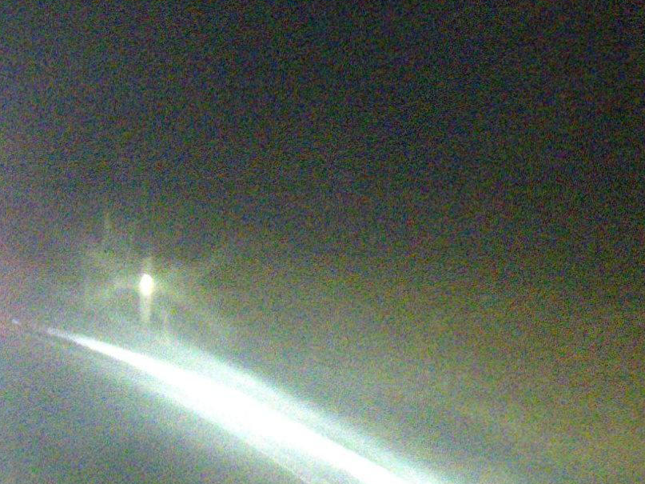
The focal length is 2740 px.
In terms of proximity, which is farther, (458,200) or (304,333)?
(458,200)

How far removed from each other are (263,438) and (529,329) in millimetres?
4007

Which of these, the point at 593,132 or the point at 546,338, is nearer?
the point at 546,338

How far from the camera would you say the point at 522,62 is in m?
30.7

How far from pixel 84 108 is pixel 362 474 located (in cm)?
4499

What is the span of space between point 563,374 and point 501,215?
35.1 ft

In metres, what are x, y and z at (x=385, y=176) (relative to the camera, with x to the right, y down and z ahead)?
(0.85, -0.88, 37.23)

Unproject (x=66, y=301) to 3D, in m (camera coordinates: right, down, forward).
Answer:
(-4.30, 0.99, 46.05)

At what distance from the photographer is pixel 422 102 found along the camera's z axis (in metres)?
34.8

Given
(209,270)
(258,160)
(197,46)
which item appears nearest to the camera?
(209,270)

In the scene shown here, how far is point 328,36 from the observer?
140 ft

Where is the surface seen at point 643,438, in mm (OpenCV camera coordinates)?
(2015, 1229, 17379)

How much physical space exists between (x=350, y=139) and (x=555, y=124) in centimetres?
815

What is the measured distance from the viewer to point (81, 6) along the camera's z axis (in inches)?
2142

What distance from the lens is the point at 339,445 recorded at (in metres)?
18.5

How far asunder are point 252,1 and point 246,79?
3147 millimetres

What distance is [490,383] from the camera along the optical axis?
21913 mm

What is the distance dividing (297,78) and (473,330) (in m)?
20.6

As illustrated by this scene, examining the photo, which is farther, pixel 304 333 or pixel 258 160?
pixel 258 160

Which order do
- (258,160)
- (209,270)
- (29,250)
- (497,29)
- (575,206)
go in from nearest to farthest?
(575,206) < (497,29) < (209,270) < (258,160) < (29,250)

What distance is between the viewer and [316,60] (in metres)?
41.8

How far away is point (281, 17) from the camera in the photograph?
147ft

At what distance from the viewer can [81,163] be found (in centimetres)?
6113
